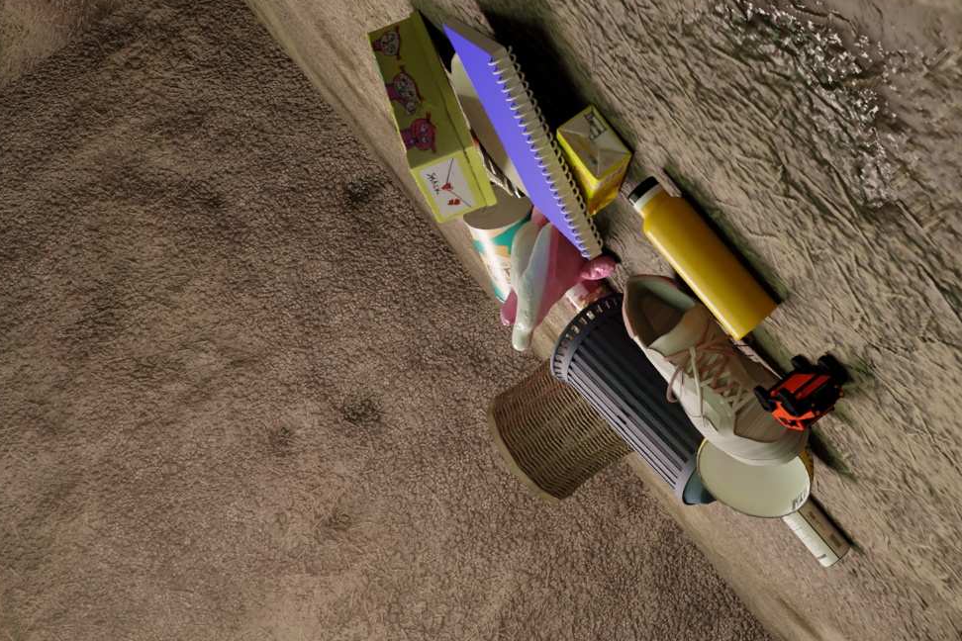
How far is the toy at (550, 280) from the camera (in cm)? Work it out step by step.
Edge pixels: (575, 246), (512, 347)
Real span ≈ 14.3 cm
Span in pixels = √((575 - 512)² + (347 - 246)²) = 119 px
Focal length ≈ 910 px
Distance = focal length · real span / span in pixels = 910 · 14.3 / 119 = 109.4 cm
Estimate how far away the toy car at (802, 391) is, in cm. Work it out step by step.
Edge pixels: (773, 416), (840, 362)
Real span ≈ 6.9 cm
Span in pixels = √((840 - 773)² + (416 - 362)²) = 86 px
Distance = focal length · real span / span in pixels = 910 · 6.9 / 86 = 73.0 cm
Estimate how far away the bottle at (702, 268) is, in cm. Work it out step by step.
Edge pixels: (637, 185), (758, 325)
Real span ≈ 14.8 cm
Span in pixels = √((758 - 637)² + (325 - 185)²) = 185 px
Distance = focal length · real span / span in pixels = 910 · 14.8 / 185 = 72.8 cm
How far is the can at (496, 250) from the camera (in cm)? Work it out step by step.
Edge pixels: (528, 198), (500, 301)
Real span ≈ 14.8 cm
Span in pixels = √((528 - 500)² + (301 - 198)²) = 107 px
Distance = focal length · real span / span in pixels = 910 · 14.8 / 107 = 125.9 cm
